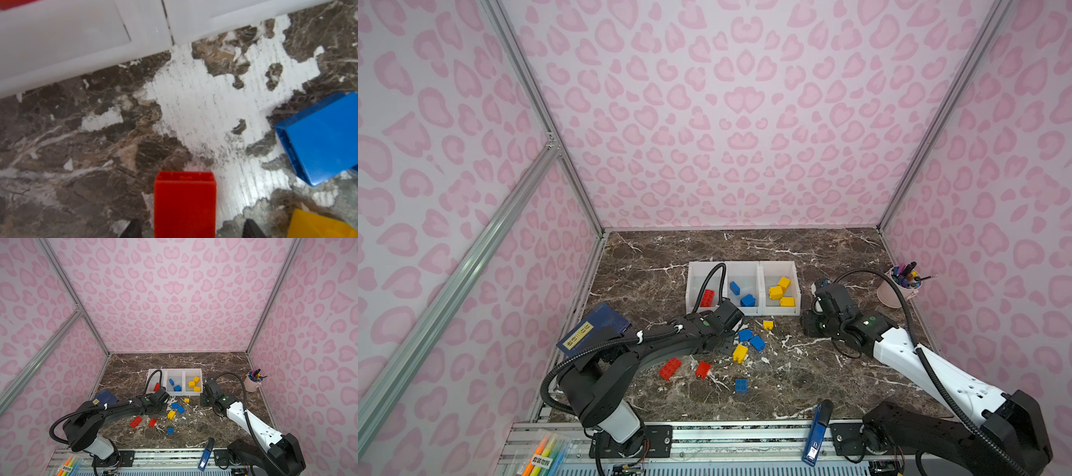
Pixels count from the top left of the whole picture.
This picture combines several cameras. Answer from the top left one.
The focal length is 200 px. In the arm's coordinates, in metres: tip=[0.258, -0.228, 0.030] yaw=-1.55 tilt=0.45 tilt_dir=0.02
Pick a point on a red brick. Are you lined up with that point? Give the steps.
Red brick: pixel (184, 216)
Going straight down, the gripper lands at: (189, 221)
Error right in the picture ≈ -0.002 m
Error up in the picture ≈ 0.002 m
Picture right, in the arm's axes = (cos(yaw), sin(yaw)) = (cos(-1.55), sin(-1.55)) = (0.021, -1.000)
Picture up, in the arm's axes = (-sin(yaw), cos(yaw)) = (1.000, 0.021)
Move = error right · picture right + error up · picture up = -0.002 · (0.021, -1.000) + 0.002 · (1.000, 0.021) = (0.002, 0.002) m
Goal = tip + move = (0.258, -0.228) + (0.002, 0.002) = (0.260, -0.226) m
Distance to move = √(0.002² + 0.002²) = 0.003 m
Lined up (within 0.02 m)? 0.003 < 0.02, so yes
